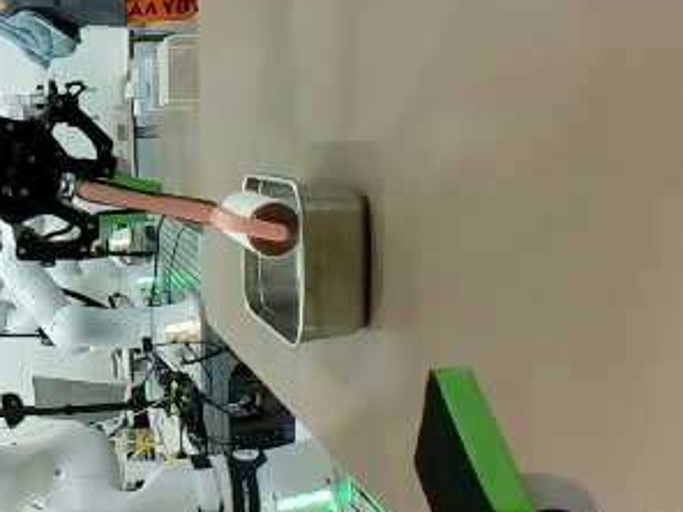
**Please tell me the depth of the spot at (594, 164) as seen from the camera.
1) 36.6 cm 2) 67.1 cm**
1)

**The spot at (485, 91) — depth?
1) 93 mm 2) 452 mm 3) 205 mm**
2)

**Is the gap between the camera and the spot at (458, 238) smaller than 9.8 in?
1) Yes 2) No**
2)

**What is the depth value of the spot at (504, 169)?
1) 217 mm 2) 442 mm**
2)

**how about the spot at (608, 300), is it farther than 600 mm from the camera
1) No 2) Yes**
1)

